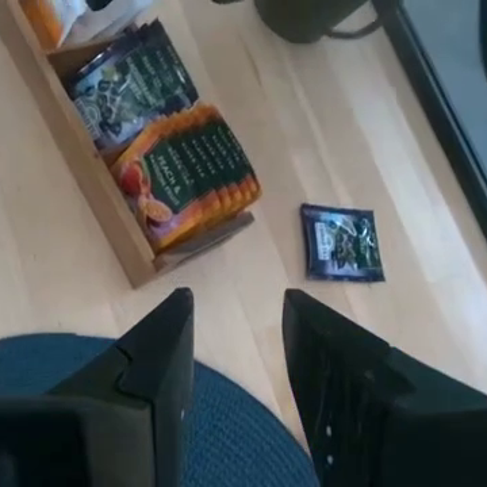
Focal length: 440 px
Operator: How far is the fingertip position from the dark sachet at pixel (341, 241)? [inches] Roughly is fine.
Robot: 11 in
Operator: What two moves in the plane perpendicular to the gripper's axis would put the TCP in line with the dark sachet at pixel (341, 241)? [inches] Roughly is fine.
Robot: right by 4 in, down by 3 in
